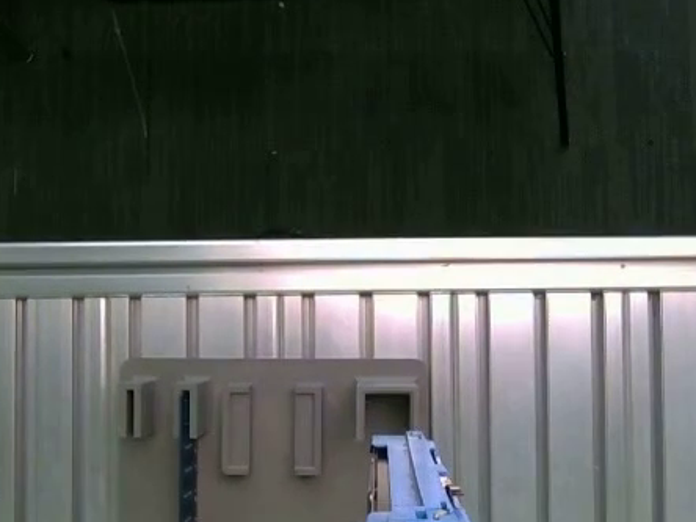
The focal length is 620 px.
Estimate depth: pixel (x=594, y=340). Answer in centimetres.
41.1 centimetres
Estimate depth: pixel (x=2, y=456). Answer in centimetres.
41.9 centimetres
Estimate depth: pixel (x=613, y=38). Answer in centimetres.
120.7 centimetres
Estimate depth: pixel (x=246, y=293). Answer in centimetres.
42.3 centimetres
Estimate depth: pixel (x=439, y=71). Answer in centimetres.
122.8 centimetres
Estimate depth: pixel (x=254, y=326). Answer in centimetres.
42.0 centimetres
